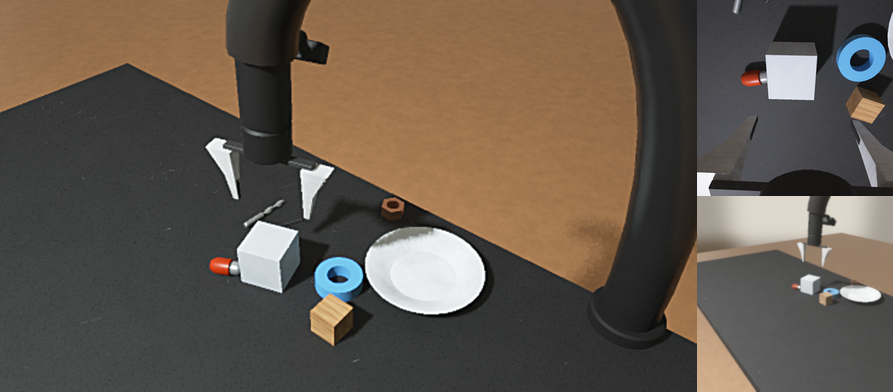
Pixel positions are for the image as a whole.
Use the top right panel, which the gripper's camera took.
Can you tell me whether the cube located at [791, 70] or the spot at [818, 70] is closer to the camera? The cube located at [791, 70] is closer.
Can you tell me whether the plug located at [754, 78] or the spot at [773, 122] is closer to the camera? The plug located at [754, 78] is closer.
Can you tell me whether the spot at [728, 52] or the spot at [723, 115] is closer to the camera? The spot at [728, 52] is closer.
